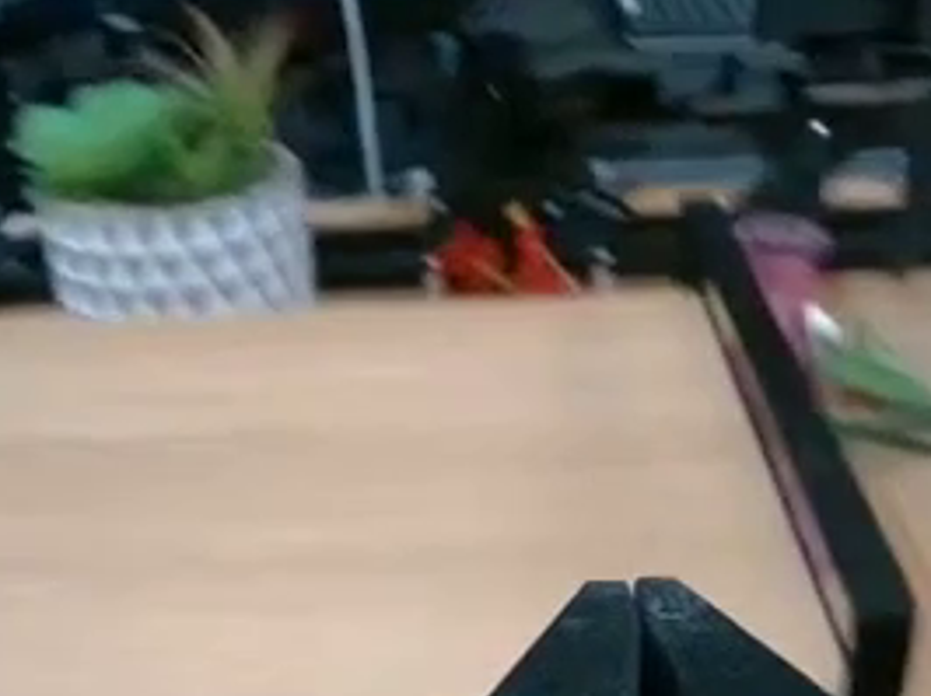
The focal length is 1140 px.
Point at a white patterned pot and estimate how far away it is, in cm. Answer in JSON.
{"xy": [208, 257], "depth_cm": 54.2}
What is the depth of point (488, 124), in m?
0.69
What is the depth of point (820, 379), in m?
0.62
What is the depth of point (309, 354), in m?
0.34
